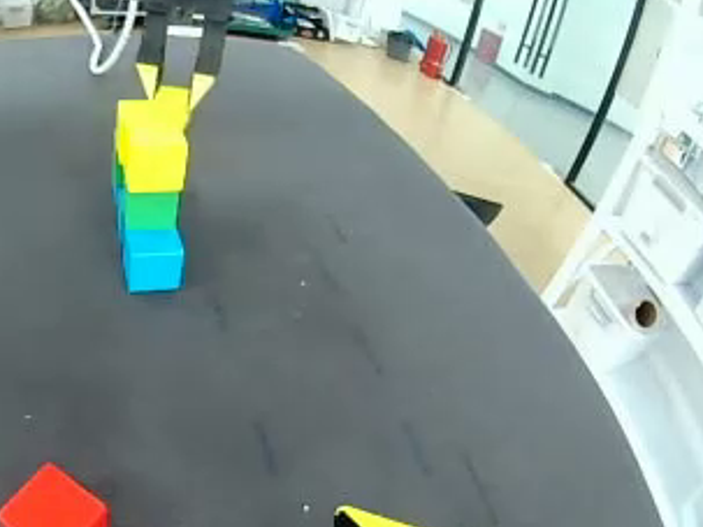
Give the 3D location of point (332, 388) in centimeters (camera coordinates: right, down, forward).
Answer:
(-0.9, 6.7, 26.2)

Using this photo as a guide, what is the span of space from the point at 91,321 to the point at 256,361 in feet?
0.305

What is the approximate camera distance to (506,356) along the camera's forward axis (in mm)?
346

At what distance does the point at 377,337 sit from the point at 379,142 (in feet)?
1.030

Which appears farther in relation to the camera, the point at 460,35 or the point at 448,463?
the point at 460,35

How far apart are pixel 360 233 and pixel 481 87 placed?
15.248 ft

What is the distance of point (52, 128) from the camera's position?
38.0cm

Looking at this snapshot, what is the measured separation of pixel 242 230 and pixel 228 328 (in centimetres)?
9.6

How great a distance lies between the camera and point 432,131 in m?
3.238

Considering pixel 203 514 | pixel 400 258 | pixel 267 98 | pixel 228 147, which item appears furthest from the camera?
pixel 267 98

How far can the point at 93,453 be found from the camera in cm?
18.1

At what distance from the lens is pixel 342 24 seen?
457.2 cm

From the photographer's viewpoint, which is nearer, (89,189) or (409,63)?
(89,189)

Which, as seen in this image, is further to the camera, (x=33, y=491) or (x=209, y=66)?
(x=209, y=66)

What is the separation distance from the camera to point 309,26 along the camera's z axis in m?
4.352

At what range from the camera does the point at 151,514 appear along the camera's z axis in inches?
6.75

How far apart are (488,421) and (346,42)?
4959 millimetres

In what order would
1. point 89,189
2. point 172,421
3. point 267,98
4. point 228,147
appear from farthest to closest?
1. point 267,98
2. point 228,147
3. point 89,189
4. point 172,421

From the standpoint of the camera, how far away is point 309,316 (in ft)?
0.982

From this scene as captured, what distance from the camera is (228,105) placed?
1.694ft

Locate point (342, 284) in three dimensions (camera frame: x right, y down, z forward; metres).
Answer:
(-0.006, 0.014, 0.334)

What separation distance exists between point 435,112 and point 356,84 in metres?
0.621

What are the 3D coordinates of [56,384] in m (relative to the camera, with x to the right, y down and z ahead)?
(-0.139, 0.057, 0.199)
